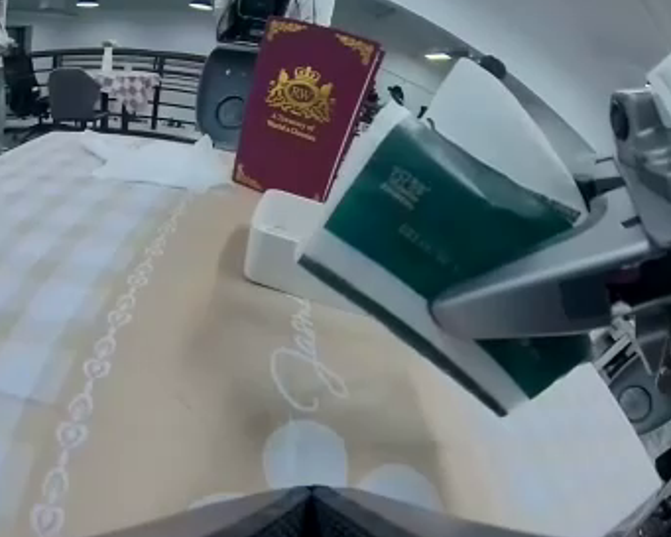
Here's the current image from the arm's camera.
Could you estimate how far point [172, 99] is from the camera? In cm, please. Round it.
approximately 323 centimeters
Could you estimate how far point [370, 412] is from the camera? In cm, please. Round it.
approximately 22 centimeters
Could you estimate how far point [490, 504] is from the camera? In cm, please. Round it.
approximately 18 centimeters
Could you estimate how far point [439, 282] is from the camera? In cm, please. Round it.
approximately 14 centimeters
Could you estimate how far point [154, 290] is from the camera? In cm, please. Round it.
approximately 24 centimeters
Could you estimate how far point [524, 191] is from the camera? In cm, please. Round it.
approximately 13 centimeters
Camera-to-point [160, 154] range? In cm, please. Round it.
approximately 52 centimeters
